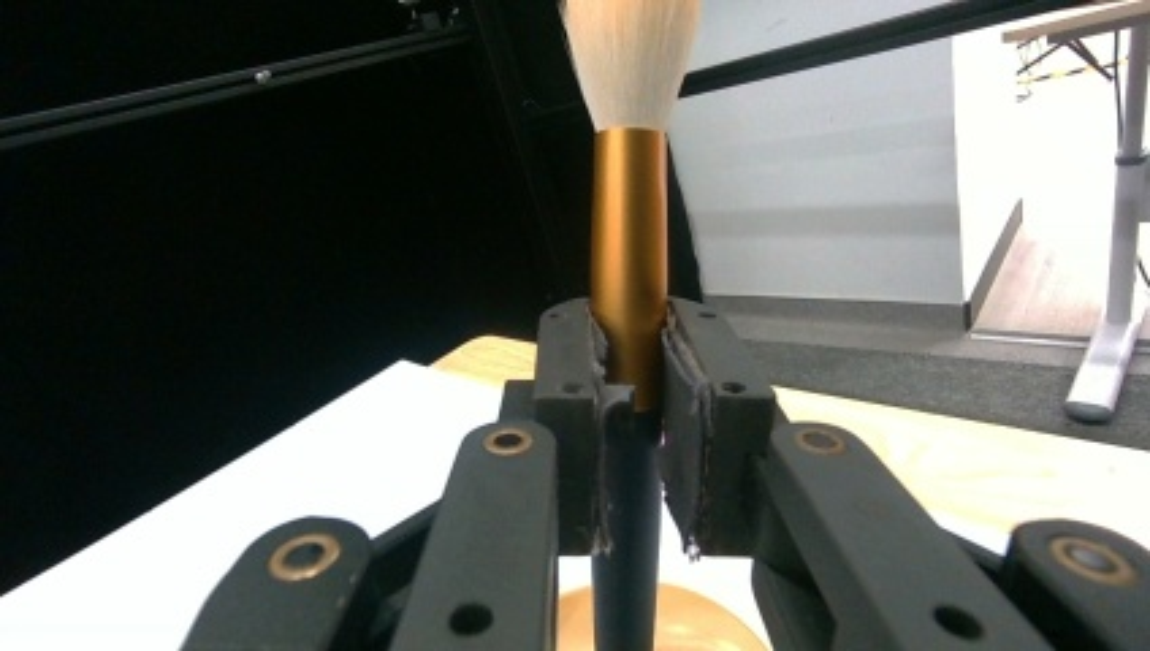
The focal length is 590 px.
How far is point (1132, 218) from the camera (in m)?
1.097
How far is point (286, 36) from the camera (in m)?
1.089
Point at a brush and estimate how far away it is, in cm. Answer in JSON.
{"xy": [652, 50], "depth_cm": 8.8}
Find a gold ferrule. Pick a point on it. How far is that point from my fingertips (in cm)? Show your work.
Where the fingertips would meet: at (620, 359), depth ≈ 11.2 cm
Gold ferrule: at (627, 204), depth ≈ 9.4 cm
Ahead = object depth − fingertip depth = 9.4 − 11.2 = -1.8 cm
Right of the fingertips ≈ 0.0 cm
Down from the fingertips ≈ -2.6 cm
Total distance = √(ahead² + right² + down²) = √((-1.8)² + 0.0² + (-2.6)²) = 3.2 cm
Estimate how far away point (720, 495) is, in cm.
7.7
